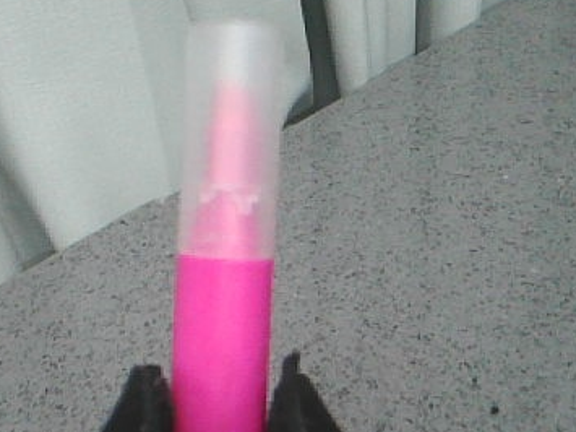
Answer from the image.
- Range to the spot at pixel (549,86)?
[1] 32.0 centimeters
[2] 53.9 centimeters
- [2] 53.9 centimeters
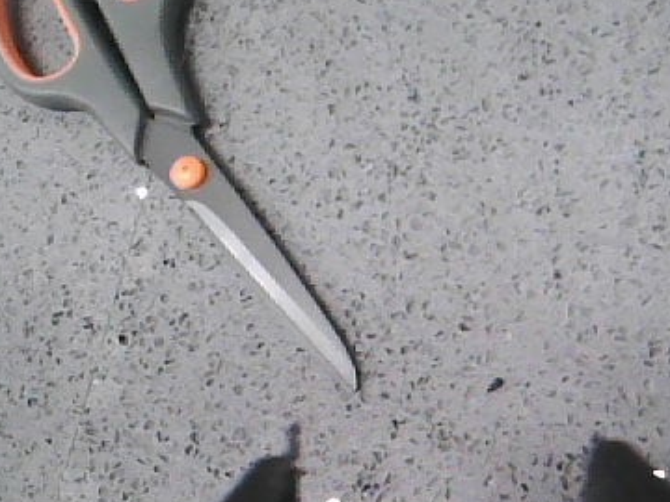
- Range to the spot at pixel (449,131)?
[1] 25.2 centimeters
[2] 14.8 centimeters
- [1] 25.2 centimeters
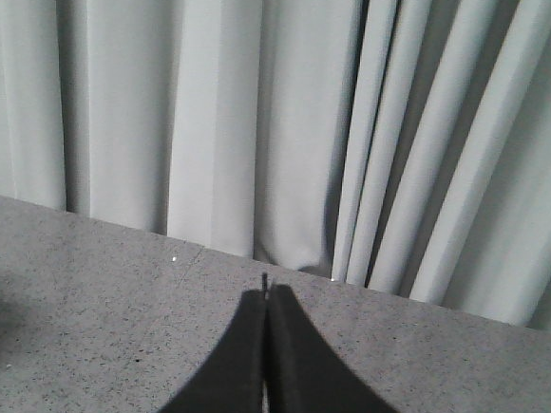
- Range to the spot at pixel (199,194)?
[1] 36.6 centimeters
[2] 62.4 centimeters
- [2] 62.4 centimeters
